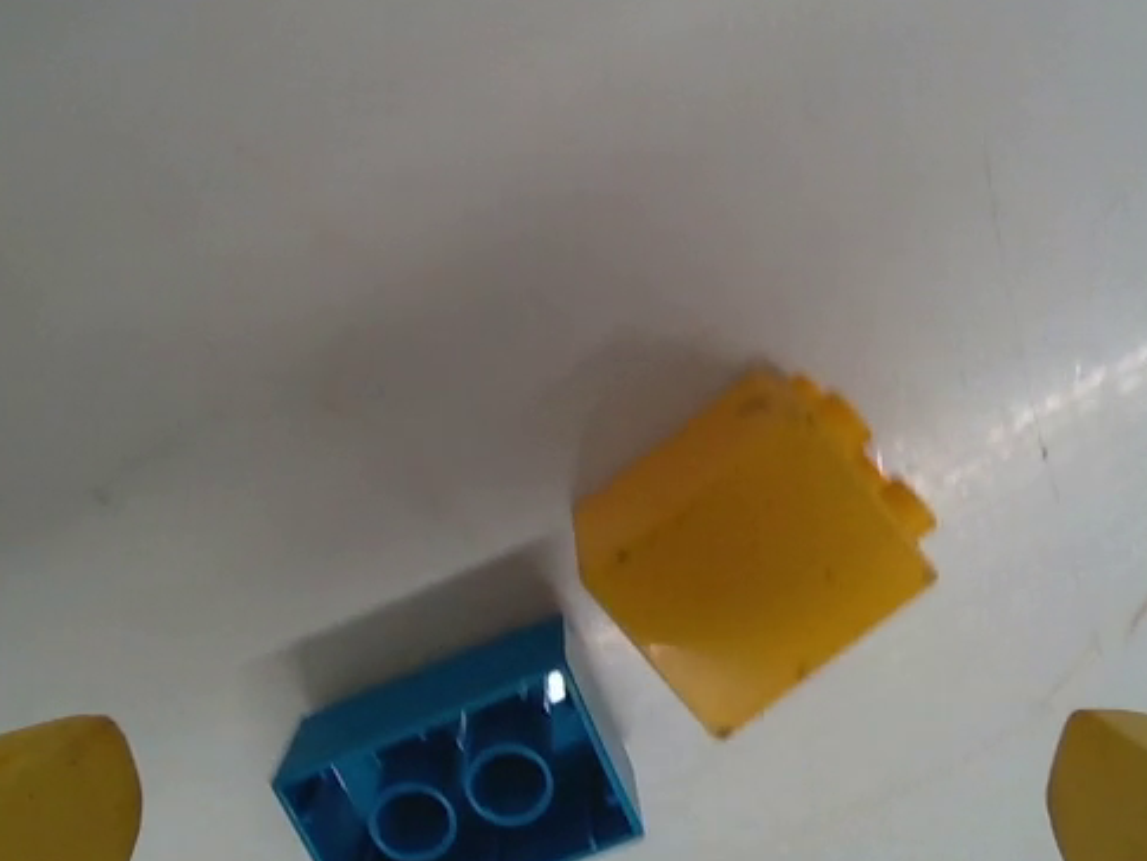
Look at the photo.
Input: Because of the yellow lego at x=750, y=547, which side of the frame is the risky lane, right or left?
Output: right
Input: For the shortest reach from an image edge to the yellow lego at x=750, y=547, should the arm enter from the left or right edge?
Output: right
